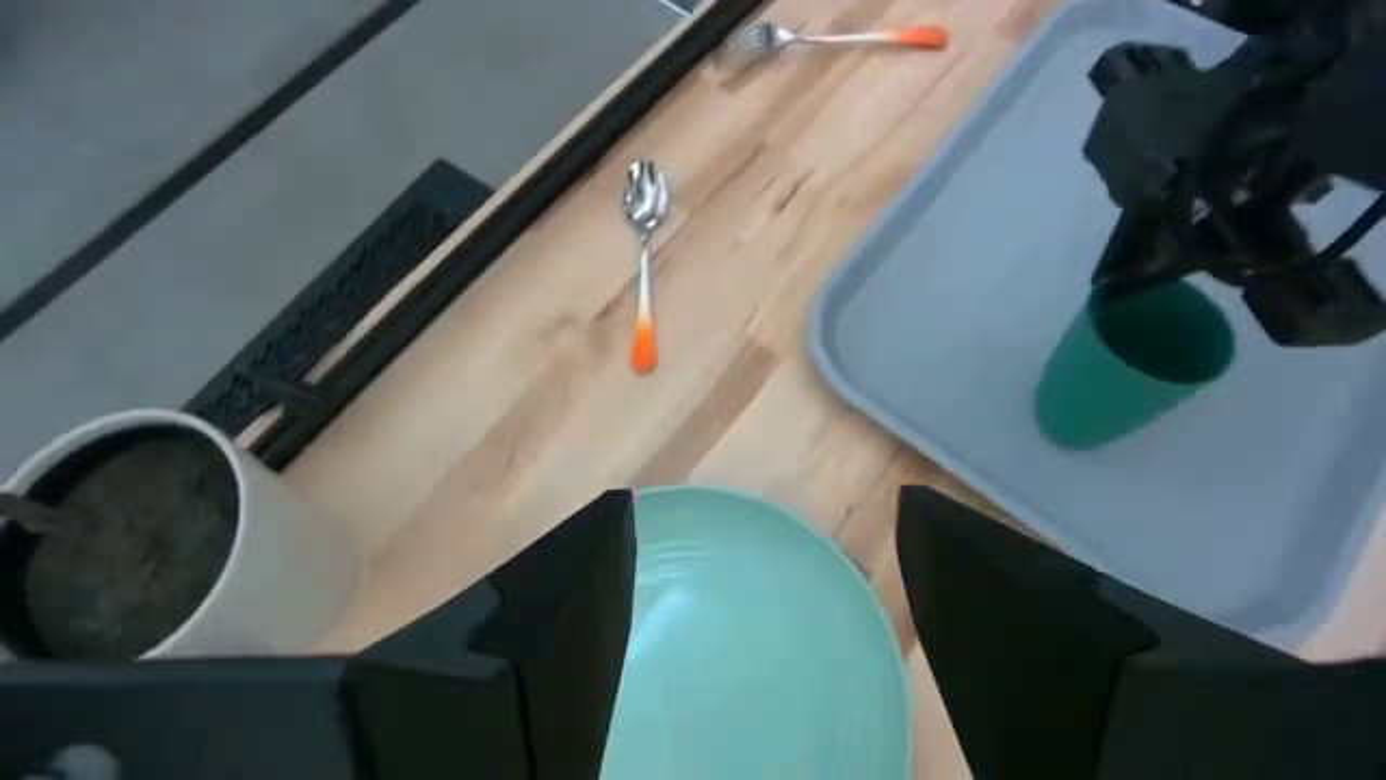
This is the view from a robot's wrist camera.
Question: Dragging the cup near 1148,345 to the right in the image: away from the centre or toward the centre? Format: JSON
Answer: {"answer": "away from the centre"}

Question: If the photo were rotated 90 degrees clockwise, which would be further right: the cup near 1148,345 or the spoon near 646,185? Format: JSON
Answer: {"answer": "the spoon"}

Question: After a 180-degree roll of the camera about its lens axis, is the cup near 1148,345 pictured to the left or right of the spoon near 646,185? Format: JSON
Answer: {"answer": "left"}

